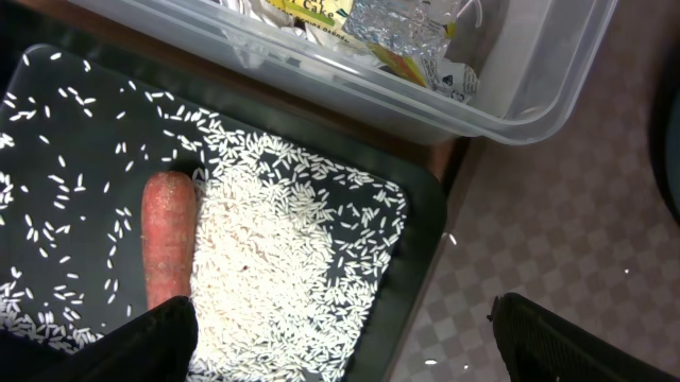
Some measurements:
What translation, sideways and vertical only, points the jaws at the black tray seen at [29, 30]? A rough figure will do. 7in left / 3in up
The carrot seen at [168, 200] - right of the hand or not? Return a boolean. False
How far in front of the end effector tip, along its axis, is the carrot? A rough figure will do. 3in
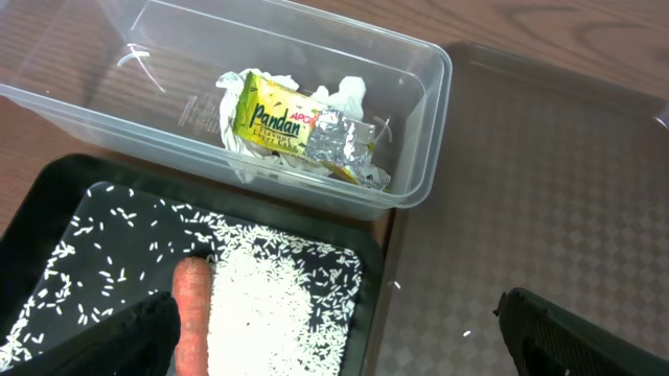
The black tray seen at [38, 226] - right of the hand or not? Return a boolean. False
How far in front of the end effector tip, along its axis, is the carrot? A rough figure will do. 5in
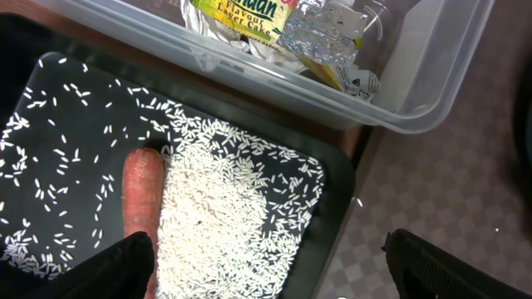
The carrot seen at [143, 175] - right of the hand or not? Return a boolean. False
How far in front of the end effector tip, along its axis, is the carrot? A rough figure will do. 3in
